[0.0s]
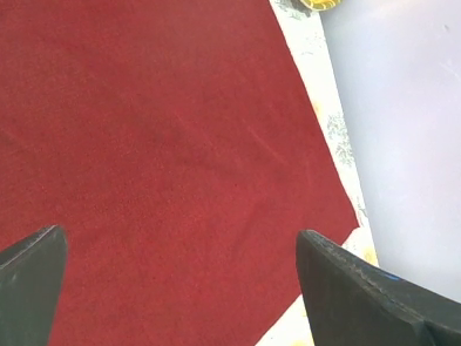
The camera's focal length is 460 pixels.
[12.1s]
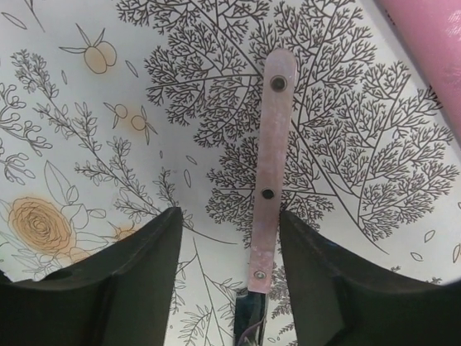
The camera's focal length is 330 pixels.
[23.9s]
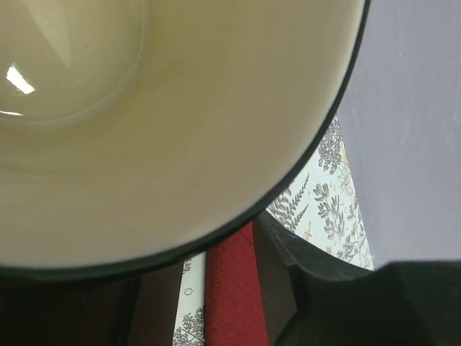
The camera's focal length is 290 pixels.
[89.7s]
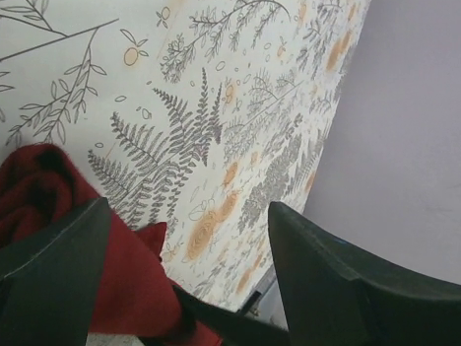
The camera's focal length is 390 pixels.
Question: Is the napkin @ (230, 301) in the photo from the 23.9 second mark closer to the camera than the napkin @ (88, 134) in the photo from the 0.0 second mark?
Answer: yes

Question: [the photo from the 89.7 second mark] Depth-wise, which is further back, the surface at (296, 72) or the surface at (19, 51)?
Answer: the surface at (296, 72)

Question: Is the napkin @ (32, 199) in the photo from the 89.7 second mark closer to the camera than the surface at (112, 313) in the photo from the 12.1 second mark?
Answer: no

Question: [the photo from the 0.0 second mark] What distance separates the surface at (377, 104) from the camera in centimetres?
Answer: approx. 73.4 cm

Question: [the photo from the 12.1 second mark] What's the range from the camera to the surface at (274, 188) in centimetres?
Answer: approx. 14.0 cm

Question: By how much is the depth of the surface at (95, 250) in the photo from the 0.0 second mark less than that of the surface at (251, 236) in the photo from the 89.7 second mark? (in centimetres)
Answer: 6.3 cm

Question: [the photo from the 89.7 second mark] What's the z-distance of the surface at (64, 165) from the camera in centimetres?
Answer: approx. 14.2 cm

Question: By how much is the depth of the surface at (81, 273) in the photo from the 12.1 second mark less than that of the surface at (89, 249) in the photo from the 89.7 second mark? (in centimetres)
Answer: 4.6 cm

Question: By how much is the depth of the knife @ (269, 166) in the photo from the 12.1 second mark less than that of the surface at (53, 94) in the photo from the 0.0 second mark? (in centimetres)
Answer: 25.9 cm

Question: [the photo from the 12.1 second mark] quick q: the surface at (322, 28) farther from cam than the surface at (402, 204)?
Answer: no

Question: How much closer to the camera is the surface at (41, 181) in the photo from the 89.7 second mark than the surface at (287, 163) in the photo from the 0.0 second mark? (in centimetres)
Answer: 47.5 cm

